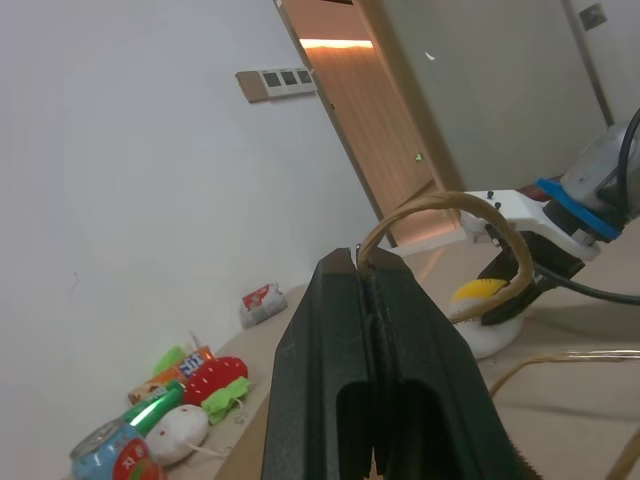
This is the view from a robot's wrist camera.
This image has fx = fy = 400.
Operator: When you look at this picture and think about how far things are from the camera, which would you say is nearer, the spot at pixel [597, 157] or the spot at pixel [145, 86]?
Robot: spot at pixel [597, 157]
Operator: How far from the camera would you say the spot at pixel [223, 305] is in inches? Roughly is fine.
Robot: 32
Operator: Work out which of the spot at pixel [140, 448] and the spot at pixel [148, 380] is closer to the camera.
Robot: spot at pixel [140, 448]
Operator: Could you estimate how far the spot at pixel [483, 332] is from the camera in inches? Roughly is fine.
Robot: 14
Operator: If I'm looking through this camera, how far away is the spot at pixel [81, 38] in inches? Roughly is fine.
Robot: 31
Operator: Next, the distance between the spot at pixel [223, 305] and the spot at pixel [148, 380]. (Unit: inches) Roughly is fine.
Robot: 9
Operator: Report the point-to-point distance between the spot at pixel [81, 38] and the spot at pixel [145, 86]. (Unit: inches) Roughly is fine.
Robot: 6
